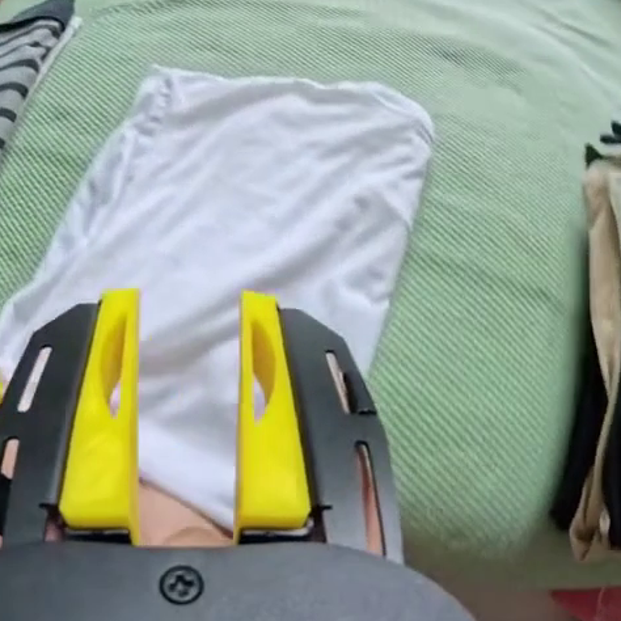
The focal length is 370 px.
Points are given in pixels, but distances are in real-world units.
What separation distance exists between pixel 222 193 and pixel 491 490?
1.060 ft

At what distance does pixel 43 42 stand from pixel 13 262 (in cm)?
26.8

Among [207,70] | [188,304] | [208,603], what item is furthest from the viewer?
[207,70]

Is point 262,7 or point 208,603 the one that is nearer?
point 208,603

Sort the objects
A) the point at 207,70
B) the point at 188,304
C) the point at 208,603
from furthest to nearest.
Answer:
the point at 207,70 > the point at 188,304 > the point at 208,603

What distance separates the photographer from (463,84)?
0.36 m

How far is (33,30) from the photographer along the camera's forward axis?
26.2 centimetres

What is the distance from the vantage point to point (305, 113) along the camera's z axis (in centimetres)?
31.7

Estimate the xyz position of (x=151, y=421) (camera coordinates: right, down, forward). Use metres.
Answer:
(-0.111, 0.081, 0.239)

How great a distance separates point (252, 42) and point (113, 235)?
0.864ft

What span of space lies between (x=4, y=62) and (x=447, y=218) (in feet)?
1.60

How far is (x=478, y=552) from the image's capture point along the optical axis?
26.4 centimetres

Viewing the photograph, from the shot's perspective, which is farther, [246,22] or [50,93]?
[246,22]

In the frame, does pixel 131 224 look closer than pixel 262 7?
Yes

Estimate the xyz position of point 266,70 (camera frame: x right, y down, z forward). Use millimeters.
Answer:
(-30, -243, 328)

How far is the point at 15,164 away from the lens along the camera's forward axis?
0.864 feet

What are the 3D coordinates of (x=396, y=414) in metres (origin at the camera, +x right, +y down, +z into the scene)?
(0.064, 0.073, 0.263)

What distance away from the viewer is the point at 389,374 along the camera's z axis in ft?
0.88

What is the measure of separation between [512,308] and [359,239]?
144mm

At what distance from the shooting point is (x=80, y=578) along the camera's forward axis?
3.7 centimetres

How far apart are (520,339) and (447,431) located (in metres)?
0.10

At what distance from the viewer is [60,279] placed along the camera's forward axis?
252 mm

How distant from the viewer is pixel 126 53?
1.014 feet
